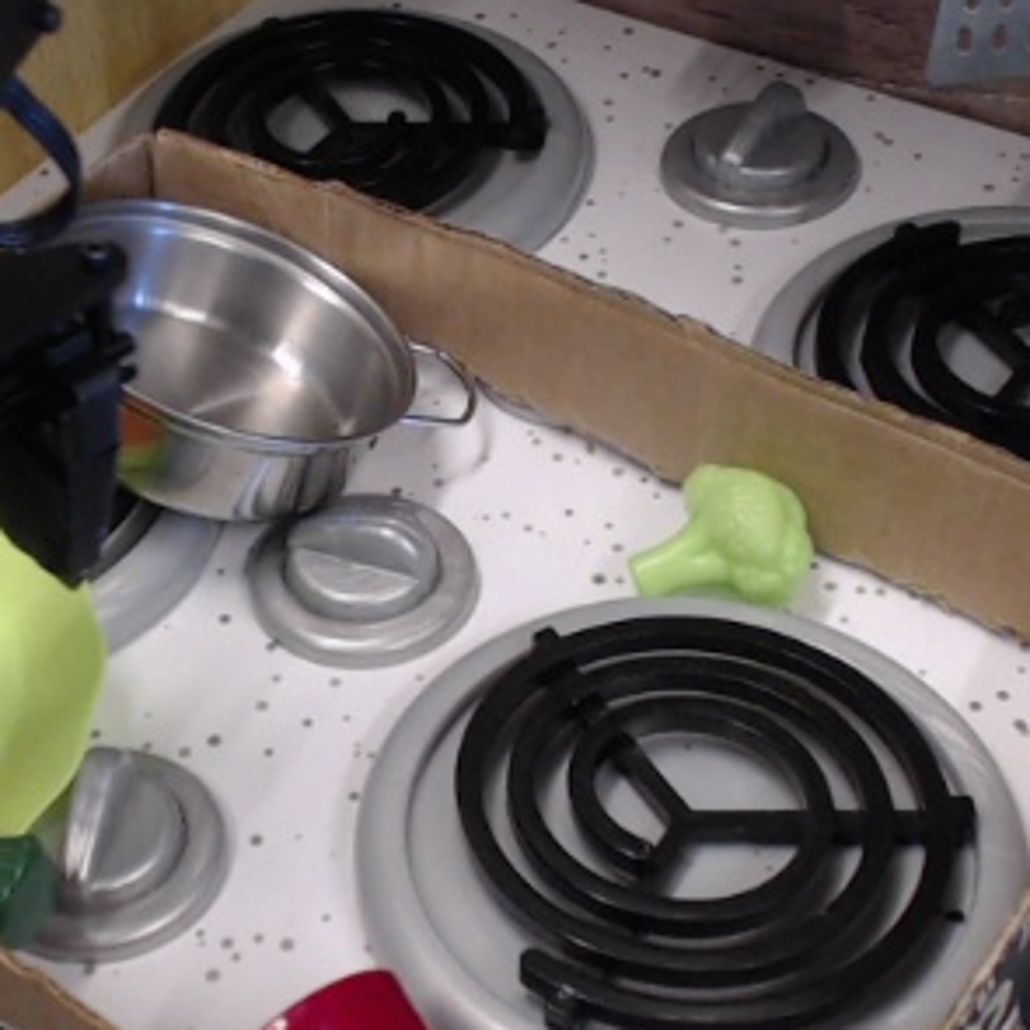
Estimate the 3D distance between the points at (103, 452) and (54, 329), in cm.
2.5
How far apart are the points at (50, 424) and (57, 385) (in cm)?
0.8
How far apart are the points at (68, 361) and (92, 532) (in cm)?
3.9
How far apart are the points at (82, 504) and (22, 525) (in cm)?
2.6
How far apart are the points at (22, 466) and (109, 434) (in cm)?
2.4
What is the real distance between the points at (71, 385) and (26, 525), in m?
0.047
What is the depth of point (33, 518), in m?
0.428
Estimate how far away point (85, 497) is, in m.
0.412
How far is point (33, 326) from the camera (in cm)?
38.3
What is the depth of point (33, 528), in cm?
43.0
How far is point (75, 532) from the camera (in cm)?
41.7
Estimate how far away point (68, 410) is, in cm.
39.4
